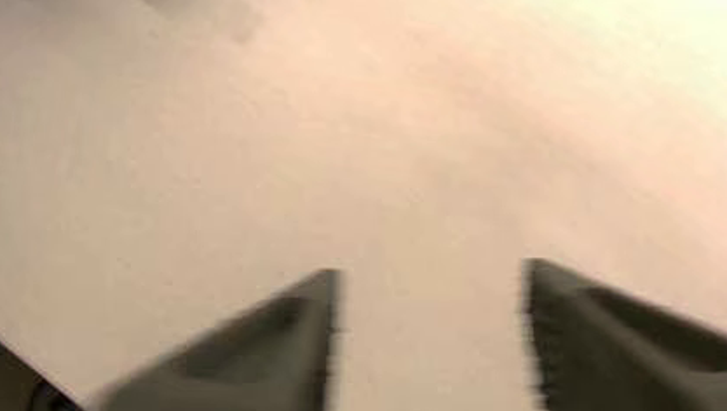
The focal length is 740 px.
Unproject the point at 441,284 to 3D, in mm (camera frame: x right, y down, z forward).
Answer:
(41, 41, 390)

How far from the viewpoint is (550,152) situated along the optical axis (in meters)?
0.377

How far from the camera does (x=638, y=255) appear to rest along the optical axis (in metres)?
0.375

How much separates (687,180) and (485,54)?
0.396ft

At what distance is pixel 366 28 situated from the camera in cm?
38.3

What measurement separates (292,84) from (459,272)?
0.435ft

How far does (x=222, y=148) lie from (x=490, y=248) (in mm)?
152

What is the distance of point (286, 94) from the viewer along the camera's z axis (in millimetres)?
392

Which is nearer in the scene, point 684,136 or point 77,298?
point 684,136

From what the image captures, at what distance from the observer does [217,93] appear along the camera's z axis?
1.304 feet

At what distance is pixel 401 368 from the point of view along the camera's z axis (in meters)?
0.397

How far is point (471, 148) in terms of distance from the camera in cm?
38.2

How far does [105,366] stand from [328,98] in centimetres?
19.4

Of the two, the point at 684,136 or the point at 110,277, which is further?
the point at 110,277

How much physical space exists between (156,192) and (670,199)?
0.887 feet

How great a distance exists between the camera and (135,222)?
1.346 ft

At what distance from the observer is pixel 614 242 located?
37.7 centimetres

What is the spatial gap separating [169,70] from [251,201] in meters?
0.083

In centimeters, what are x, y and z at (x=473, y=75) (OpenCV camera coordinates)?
(5.7, -6.7, 37.8)

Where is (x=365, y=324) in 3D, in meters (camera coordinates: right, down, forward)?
(0.001, 0.063, 0.398)
